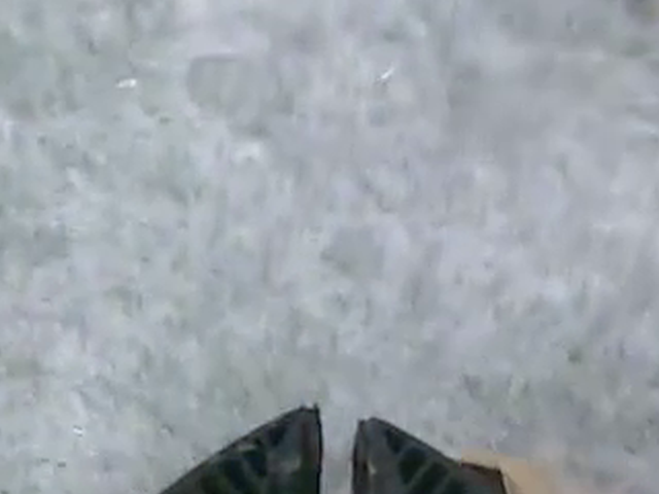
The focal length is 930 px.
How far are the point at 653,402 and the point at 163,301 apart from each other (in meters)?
0.11

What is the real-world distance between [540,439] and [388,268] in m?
0.06

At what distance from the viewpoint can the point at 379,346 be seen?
20.7 cm

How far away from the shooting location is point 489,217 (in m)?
0.19

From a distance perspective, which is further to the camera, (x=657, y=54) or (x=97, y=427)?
(x=97, y=427)

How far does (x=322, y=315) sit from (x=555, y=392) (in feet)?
0.19

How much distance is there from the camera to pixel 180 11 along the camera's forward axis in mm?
177

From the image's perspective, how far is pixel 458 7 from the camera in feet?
0.56

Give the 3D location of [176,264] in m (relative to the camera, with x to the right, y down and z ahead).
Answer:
(-0.033, 0.004, 0.202)

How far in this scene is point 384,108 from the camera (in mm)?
182

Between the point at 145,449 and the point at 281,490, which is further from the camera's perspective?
the point at 145,449

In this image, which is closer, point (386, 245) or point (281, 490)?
point (281, 490)

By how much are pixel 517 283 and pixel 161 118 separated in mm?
81

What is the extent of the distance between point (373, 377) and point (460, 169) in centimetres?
5.4

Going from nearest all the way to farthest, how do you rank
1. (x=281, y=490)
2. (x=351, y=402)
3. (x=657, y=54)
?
(x=281, y=490)
(x=657, y=54)
(x=351, y=402)

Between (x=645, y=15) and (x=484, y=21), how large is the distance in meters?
0.03

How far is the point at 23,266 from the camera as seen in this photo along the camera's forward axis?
20.6 cm

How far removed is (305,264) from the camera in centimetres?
19.9

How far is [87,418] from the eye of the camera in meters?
0.22

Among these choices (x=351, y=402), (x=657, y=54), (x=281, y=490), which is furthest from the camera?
(x=351, y=402)

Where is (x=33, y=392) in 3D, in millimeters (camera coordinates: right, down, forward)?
(-68, 34, 221)

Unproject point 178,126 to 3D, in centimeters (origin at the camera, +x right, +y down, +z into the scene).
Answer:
(-2.9, -2.4, 18.8)

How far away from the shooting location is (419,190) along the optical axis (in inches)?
7.45
